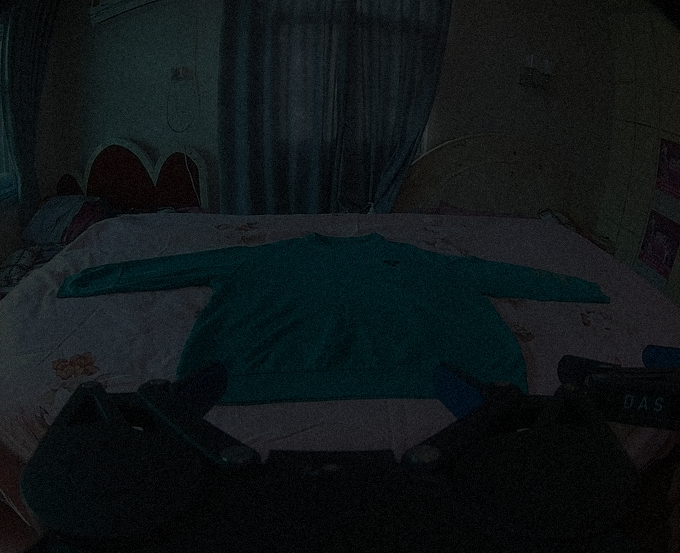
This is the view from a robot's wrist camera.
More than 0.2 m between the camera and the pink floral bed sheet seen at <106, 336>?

Yep.

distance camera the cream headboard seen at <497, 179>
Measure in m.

About 1.97 m.

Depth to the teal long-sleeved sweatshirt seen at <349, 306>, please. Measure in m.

About 0.53 m.

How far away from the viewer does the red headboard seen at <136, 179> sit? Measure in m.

About 1.80 m.

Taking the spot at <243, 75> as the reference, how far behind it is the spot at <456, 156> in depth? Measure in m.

About 0.36 m.

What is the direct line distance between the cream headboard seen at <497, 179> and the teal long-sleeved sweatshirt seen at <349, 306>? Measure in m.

About 2.03 m.

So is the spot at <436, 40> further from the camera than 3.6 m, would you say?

Nope.

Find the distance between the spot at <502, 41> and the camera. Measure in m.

About 1.49 m.

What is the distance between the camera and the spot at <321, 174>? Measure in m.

About 1.88 m.

